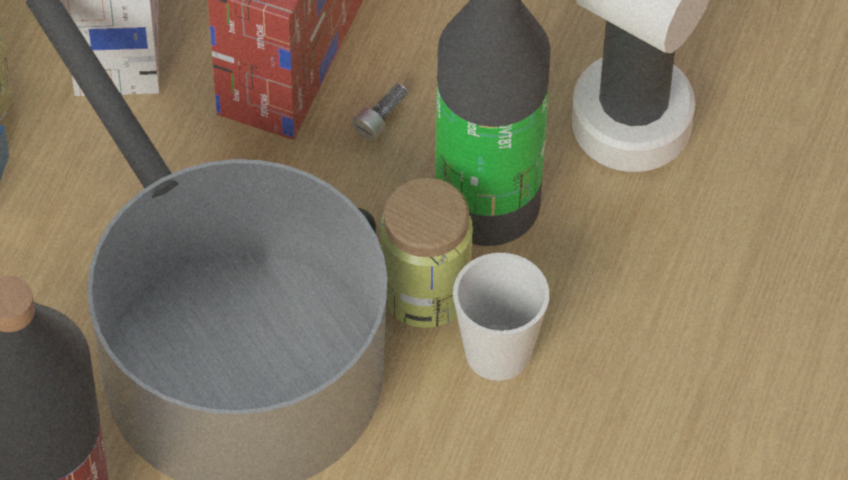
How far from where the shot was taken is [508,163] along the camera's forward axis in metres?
2.362

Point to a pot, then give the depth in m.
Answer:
(229, 304), 2.415 m

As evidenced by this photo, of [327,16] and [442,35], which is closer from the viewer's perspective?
[442,35]

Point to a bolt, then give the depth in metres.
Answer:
(376, 116), 2.481 metres

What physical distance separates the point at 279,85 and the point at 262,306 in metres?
0.159

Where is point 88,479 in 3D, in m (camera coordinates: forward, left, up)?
(2.197, 0.214, -0.153)

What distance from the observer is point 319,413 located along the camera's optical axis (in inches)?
89.58

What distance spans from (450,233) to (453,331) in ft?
0.354

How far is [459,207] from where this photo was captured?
2337 millimetres

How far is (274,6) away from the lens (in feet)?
7.790

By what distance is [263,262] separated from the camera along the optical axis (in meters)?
2.434

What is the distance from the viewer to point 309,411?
7.430 feet

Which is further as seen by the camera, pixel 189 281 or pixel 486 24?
pixel 189 281

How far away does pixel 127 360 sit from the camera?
239.0 cm

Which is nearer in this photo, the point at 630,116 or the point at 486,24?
the point at 486,24

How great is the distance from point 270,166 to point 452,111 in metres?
0.131

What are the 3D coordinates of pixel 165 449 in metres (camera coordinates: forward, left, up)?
(2.311, 0.174, -0.141)

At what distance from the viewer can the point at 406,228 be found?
2328 millimetres

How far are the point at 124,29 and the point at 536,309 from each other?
1.185 feet
